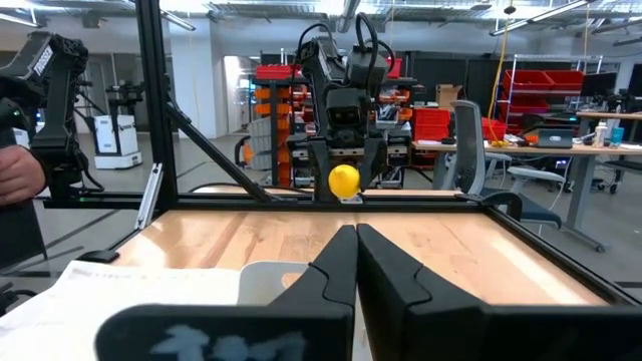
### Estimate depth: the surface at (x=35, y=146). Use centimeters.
approx. 63.7 centimeters

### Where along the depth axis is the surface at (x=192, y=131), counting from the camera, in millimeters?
approx. 667 millimeters

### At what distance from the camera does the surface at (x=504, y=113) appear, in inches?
approx. 140.2 inches

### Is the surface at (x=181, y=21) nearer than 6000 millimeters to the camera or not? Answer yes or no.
yes

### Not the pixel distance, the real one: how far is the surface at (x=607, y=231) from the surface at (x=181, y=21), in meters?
approx. 5.597 meters

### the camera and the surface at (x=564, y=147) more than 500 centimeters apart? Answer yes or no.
no

